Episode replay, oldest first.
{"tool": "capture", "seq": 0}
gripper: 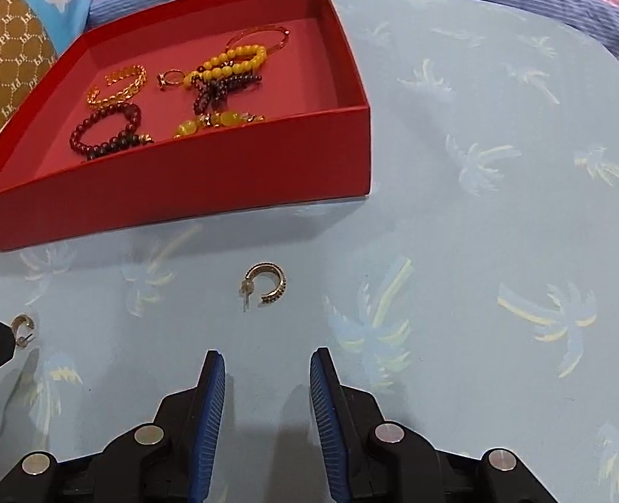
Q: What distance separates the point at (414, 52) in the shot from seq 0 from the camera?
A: approximately 10.1 in
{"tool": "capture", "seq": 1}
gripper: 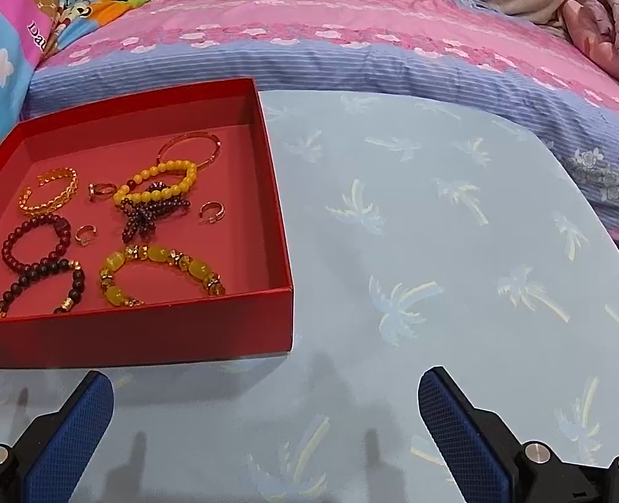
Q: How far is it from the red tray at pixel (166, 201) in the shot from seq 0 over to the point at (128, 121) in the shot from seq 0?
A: approximately 5.0 in
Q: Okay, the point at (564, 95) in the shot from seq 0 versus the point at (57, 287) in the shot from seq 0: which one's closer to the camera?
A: the point at (57, 287) in the shot from seq 0
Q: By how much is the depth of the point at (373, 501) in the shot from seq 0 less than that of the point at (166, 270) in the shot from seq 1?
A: 6.0 in
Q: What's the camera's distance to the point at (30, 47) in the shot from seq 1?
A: approximately 16.0 in
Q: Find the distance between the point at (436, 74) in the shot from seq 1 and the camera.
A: approximately 16.5 in
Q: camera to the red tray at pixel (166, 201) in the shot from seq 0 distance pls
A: approximately 6.7 in
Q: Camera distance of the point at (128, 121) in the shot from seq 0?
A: approximately 9.8 in
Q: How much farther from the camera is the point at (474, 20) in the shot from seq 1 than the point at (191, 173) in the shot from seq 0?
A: 23.1 in
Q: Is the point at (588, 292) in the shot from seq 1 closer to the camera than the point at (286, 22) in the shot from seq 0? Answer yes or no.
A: yes
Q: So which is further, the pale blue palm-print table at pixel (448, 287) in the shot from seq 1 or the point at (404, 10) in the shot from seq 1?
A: the point at (404, 10) in the shot from seq 1
